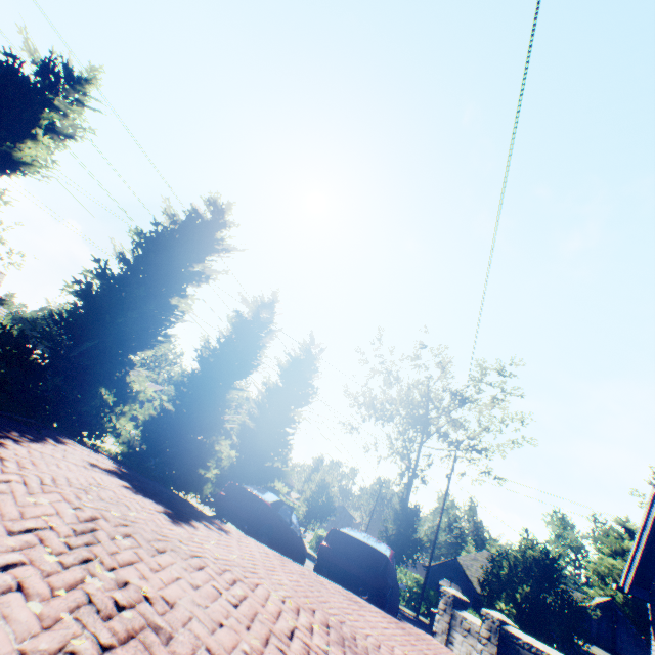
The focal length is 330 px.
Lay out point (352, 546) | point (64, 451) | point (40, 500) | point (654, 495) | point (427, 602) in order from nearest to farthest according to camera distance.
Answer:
point (40, 500)
point (64, 451)
point (352, 546)
point (654, 495)
point (427, 602)

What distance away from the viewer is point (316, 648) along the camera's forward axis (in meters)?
3.12

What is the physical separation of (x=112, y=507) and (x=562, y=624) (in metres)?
19.7

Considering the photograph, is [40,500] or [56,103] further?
[56,103]

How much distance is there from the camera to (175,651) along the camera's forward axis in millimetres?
2062

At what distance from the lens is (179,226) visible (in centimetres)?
1295

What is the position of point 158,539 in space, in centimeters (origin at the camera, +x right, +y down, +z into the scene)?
(-190, 238, 367)

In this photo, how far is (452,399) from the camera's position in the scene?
104 ft

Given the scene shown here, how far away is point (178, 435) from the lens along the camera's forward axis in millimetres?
14211

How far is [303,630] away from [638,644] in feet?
140

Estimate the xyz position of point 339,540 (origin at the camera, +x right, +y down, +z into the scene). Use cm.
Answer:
(30, 542, 831)

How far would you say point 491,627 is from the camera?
582cm

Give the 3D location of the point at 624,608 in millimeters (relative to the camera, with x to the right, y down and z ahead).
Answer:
(44738, 42274, 49281)

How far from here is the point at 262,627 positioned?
295 cm

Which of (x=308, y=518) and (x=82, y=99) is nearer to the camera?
(x=82, y=99)

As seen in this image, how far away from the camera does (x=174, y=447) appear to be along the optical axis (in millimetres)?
14125

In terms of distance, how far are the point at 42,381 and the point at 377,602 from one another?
11059 millimetres

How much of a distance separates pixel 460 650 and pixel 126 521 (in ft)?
22.0

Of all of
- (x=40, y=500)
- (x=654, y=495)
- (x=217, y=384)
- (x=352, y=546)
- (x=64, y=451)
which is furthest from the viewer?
(x=217, y=384)

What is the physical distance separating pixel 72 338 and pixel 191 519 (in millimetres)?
7761

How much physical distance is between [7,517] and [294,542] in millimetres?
11112

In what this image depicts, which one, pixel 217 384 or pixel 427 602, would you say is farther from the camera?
pixel 427 602

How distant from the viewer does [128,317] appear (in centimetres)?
1083
